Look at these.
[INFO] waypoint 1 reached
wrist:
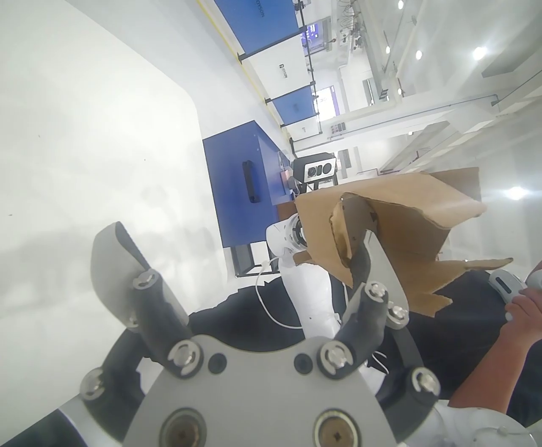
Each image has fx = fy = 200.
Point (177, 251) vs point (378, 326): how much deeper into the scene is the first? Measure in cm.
38 centimetres.
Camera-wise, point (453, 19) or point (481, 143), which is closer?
Point (453, 19).
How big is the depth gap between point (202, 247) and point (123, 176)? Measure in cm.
18 centimetres.
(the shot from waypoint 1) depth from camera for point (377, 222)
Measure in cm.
22 centimetres.
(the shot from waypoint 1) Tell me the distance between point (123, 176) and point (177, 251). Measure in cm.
18 centimetres.
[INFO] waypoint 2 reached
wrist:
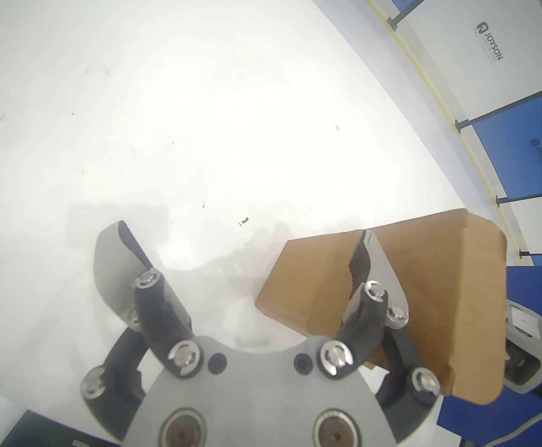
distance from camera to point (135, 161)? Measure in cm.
17 centimetres.
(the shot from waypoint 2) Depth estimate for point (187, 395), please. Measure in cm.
5 centimetres.
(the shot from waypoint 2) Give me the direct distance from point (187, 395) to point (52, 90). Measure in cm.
23 centimetres.
